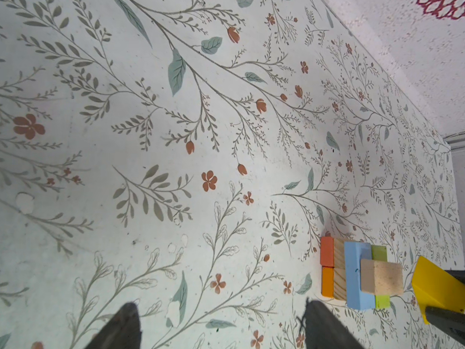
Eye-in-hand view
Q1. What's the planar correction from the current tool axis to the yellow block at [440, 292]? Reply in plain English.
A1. The alignment correction needed for the yellow block at [440, 292] in gripper coordinates is 17.7 cm to the right and 8.6 cm down.

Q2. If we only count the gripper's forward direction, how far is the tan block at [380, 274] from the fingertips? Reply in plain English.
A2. 11.3 cm from the fingertips.

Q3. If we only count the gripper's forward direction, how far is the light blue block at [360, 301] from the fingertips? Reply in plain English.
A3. 10.4 cm from the fingertips.

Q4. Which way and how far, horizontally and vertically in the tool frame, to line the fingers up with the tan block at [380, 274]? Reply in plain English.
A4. The alignment correction needed for the tan block at [380, 274] in the gripper's frame is 15.3 cm to the right and 10.6 cm down.

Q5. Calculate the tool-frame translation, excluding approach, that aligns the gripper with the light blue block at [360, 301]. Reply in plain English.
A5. Move 13.4 cm to the right and 12.9 cm down.

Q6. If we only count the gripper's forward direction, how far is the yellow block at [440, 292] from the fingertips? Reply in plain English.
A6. 7.9 cm from the fingertips.

